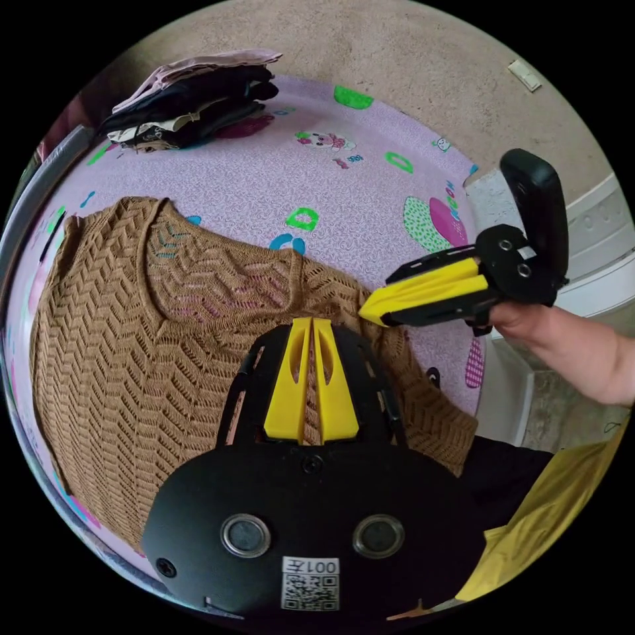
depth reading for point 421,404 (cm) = 20.0
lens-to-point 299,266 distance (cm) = 20.0
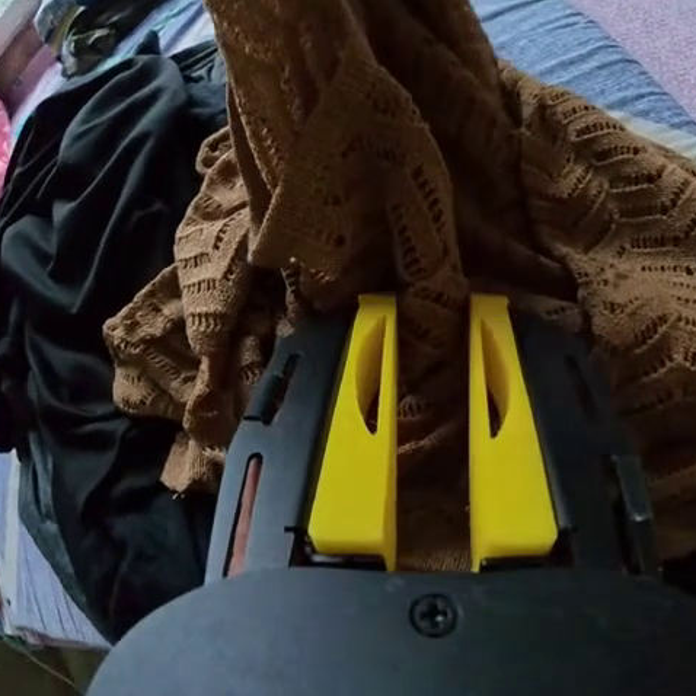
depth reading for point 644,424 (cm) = 13.5
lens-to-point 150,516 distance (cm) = 25.8
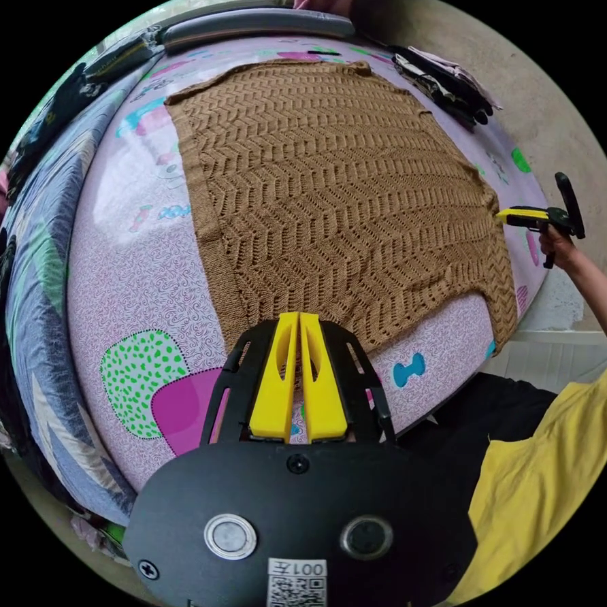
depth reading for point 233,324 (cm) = 17.3
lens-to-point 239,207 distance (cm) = 18.8
